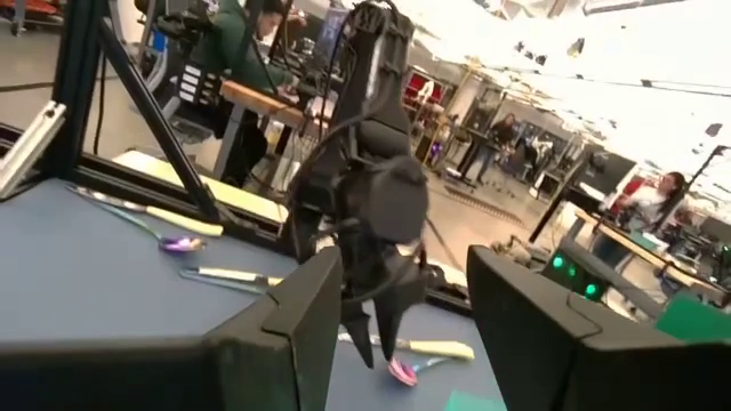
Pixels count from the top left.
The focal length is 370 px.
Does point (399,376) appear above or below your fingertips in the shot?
Below.
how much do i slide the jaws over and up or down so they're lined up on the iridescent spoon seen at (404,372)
3.7 centimetres right, then 29.5 centimetres down.
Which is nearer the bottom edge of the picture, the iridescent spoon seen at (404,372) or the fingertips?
The iridescent spoon seen at (404,372).
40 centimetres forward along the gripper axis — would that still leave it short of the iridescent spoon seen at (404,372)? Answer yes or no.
No.
